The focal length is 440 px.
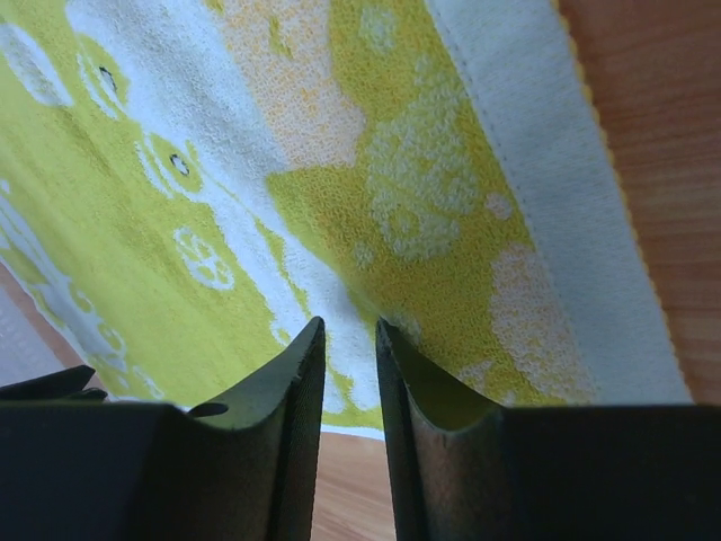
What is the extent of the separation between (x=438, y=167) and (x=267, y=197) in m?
0.062

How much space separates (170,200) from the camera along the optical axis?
17.6 centimetres

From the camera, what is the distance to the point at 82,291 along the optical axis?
1.031 ft

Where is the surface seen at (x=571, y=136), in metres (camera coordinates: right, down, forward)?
(0.042, -0.026, 0.085)

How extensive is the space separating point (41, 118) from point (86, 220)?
56 mm

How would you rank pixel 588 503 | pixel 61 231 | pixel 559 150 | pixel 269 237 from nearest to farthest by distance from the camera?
pixel 588 503 < pixel 559 150 < pixel 269 237 < pixel 61 231

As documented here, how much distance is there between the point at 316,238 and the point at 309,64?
5.3 centimetres

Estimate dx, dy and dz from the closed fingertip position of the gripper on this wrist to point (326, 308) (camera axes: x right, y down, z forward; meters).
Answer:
(-0.010, -0.006, 0.009)

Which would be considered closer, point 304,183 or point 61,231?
point 304,183

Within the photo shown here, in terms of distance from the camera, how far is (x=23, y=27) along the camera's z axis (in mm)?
170

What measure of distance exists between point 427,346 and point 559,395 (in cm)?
4.0

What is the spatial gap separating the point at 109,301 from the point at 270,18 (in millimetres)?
250

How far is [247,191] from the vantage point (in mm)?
146

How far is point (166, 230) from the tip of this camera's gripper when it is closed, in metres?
0.100

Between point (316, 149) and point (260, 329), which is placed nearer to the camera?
point (316, 149)

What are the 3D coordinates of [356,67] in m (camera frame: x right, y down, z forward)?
(0.000, -0.047, 0.100)

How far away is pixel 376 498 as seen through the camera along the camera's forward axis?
232 mm

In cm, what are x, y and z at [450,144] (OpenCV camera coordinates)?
(2.1, -2.8, 9.9)

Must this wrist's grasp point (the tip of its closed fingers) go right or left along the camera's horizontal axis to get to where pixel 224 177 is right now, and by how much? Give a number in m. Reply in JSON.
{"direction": "left", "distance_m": 0.044}

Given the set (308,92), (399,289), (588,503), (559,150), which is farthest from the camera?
(399,289)

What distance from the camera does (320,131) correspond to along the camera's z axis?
116 mm

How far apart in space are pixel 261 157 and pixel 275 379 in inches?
2.82

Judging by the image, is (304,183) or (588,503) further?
(304,183)

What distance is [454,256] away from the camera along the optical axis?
0.378 ft

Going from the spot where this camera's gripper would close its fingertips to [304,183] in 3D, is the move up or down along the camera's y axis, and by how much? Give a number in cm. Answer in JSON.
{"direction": "up", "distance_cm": 4.6}

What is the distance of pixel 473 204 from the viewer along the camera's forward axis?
0.104 m

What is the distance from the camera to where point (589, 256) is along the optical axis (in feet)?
0.315
